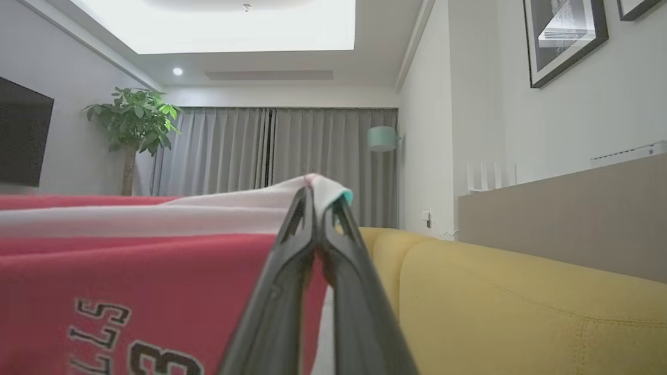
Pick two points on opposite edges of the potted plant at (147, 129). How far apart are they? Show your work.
Real size ≈ 73.6 cm
Endpoints: (109, 147), (176, 117)
Size in the image = sqrt((176 - 109)^2 + (147 - 117)^2) = 73 px
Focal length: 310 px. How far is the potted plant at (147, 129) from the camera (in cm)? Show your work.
Depth = focal length * real size / size in the image = 310 * 73.6 / 73 = 312.5 cm
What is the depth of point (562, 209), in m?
0.818
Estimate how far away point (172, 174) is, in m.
3.902
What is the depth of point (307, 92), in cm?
389.9
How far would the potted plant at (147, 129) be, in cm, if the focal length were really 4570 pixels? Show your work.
Depth = focal length * real size / size in the image = 4570 * 73.6 / 73 = 4607.6 cm
